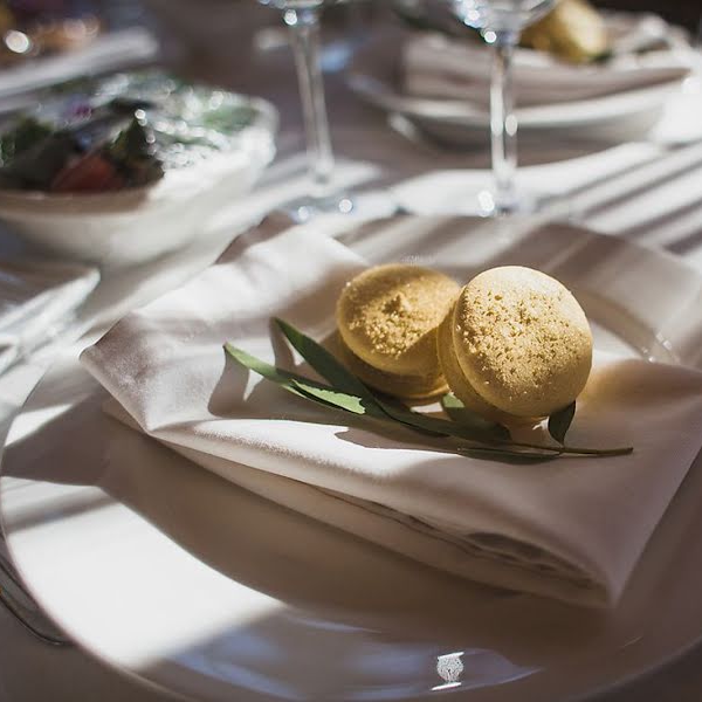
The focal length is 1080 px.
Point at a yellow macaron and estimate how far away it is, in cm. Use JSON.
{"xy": [516, 345], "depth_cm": 37.7}
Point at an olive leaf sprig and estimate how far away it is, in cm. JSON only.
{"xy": [400, 413], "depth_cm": 37.8}
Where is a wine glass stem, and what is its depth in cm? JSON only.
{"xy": [311, 97], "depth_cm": 58.2}
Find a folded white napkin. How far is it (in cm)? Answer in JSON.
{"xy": [396, 463], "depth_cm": 34.2}
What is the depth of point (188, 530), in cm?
35.0
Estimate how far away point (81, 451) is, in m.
0.368
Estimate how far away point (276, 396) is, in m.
0.396
